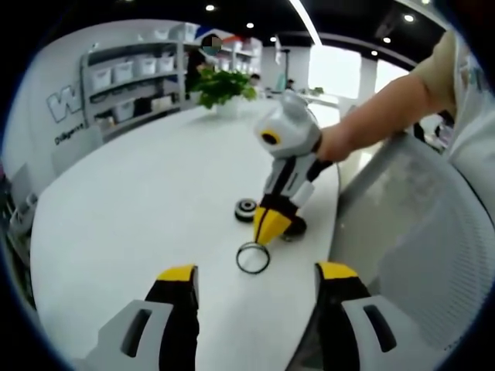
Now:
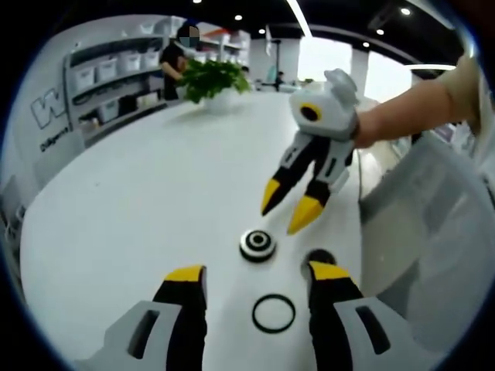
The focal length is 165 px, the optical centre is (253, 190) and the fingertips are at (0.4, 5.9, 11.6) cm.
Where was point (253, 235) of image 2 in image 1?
[244, 202]
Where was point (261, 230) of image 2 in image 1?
[249, 198]
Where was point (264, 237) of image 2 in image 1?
[252, 204]
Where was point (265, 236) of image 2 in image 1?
[252, 203]
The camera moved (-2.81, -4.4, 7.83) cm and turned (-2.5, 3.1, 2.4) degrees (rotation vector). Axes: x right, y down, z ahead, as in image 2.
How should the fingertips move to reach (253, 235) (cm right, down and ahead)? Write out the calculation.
Match in image 1: (244, 202)
Lens distortion: small
With the camera's turn undone = (244, 202) rotated by (2.5, -3.1, -2.4) degrees = (235, 195)
Disparity in y = 195 - 235 = -40 px
Pixels from centre = 195 - 190 = 5 px
Depth = (focal length × move down - pixels from centre × move ahead) / disparity = (165 × (-4.4) - 5 × 7.83) / (-40) = (-726 - 39.15) / (-40) = -765.15 / (-40) = 19.1 cm
Right of the camera ≈ 0.0 cm
Down from the camera ≈ 5.4 cm
From the fingertips = (right, down, depth) - fingertips = (0.0, 5.4, 19.1) - (0.4, 5.9, 11.6) = (-0.4, -0.5, 7.5) cm
If I closed now, would that point be between the fingertips? no
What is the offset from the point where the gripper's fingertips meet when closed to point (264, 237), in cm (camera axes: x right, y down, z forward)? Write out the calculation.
Match in image 1: (252, 204)
Lens distortion: small
With the camera's turn undone = (252, 204) rotated by (2.5, -3.1, -2.4) degrees = (244, 197)
Disparity in y = 197 - 237 = -40 px
Pixels from centre = 197 - 190 = 7 px
Depth = (focal length × move down - pixels from centre × move ahead) / disparity = (165 × (-4.4) - 7 × 7.83) / (-40) = (-726 - 54.81) / (-40) = -780.81 / (-40) = 19.5 cm
Right of the camera ≈ 1.4 cm
Down from the camera ≈ 5.8 cm
From the fingertips = (right, down, depth) - fingertips = (1.4, 5.8, 19.5) - (0.4, 5.9, 11.6) = (1.0, -0.1, 7.9) cm
If I closed now, would that point be between the fingertips? no
